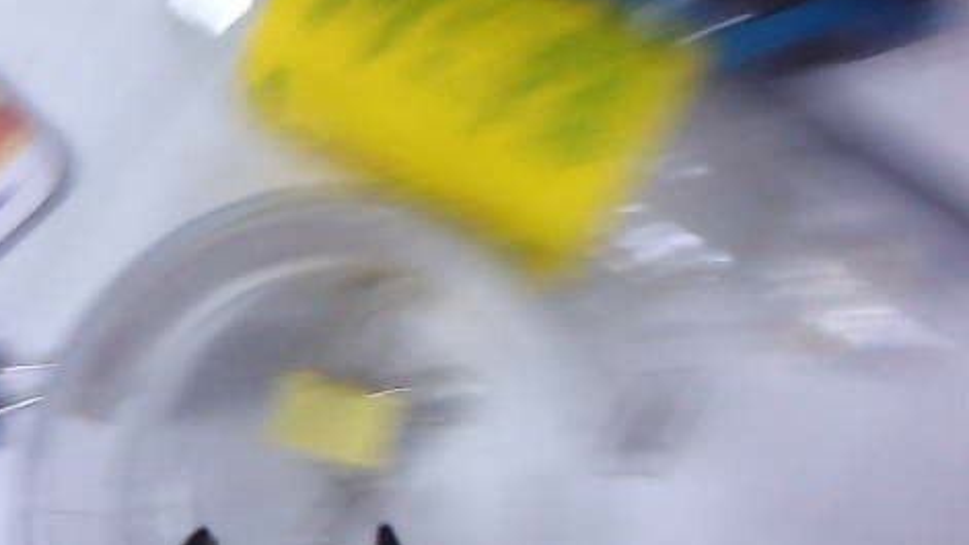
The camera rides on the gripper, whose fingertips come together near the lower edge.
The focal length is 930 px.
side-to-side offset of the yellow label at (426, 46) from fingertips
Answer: right: 1.4 cm
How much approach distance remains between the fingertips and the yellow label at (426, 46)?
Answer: 10.9 cm
